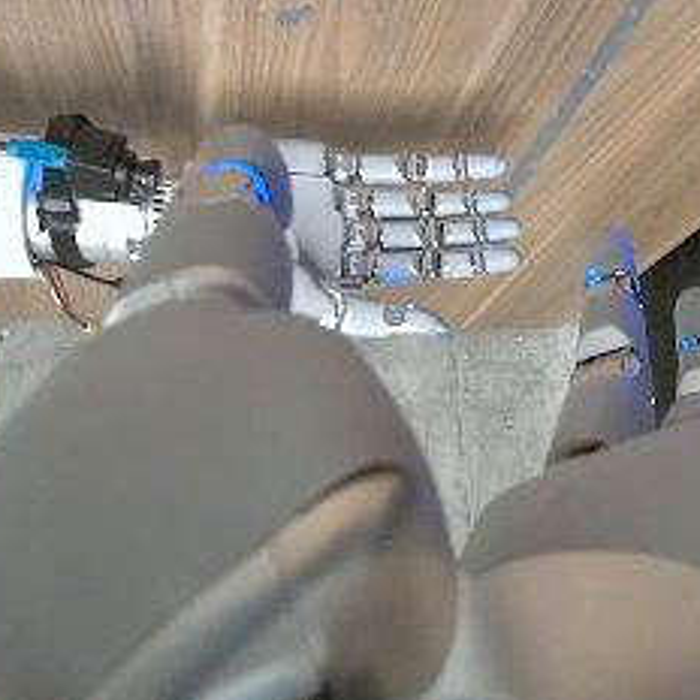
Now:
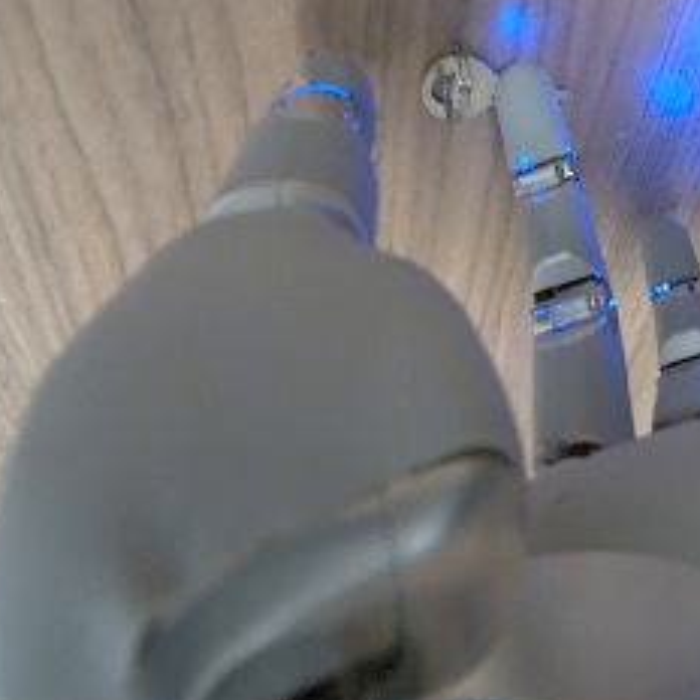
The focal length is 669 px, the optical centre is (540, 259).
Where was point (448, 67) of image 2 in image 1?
out of view
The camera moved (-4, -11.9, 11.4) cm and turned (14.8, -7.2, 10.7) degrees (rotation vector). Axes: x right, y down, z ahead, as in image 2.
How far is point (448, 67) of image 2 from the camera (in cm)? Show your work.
In image 1: out of view, so can't triangulate
Estimated depth ≈ 16.8 cm
